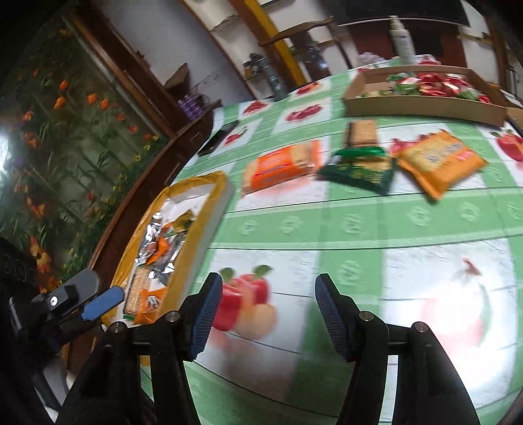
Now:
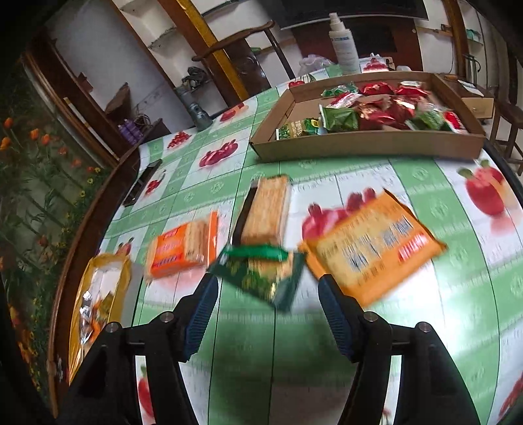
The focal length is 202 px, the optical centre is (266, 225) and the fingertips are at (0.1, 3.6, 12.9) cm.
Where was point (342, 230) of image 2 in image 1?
[420, 145]
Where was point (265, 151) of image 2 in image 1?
[354, 106]
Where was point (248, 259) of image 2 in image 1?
[355, 160]
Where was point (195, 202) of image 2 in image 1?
[290, 140]
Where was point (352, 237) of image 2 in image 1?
[428, 148]
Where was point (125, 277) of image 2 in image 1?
[220, 188]
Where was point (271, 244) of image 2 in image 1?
[377, 147]
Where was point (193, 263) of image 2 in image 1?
[300, 170]
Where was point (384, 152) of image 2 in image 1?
[439, 114]
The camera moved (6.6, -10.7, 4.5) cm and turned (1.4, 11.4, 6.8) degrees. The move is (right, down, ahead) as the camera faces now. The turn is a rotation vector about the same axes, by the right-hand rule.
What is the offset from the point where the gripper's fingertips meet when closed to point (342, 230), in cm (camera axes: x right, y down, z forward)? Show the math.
In image 1: (420, 145)
Lens distortion: too large to triangulate
Estimated depth ≈ 15.0 cm
Right of the camera ≈ 5.9 cm
Down from the camera ≈ 0.5 cm
From the fingertips = (right, down, depth) - fingertips = (5.9, 0.5, 15.0) - (0.1, 3.6, 12.9) = (5.8, -3.1, 2.1) cm
Between the fingers? no
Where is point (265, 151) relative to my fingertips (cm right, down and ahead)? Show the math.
In image 1: (354, 106)
Lens distortion: too large to triangulate
Estimated depth ≈ 25.1 cm
Right of the camera ≈ -0.2 cm
Down from the camera ≈ -9.6 cm
From the fingertips = (right, down, depth) - fingertips = (-0.2, -9.6, 25.1) - (0.1, 3.6, 12.9) = (-0.3, -13.2, 12.2) cm
Between the fingers? no
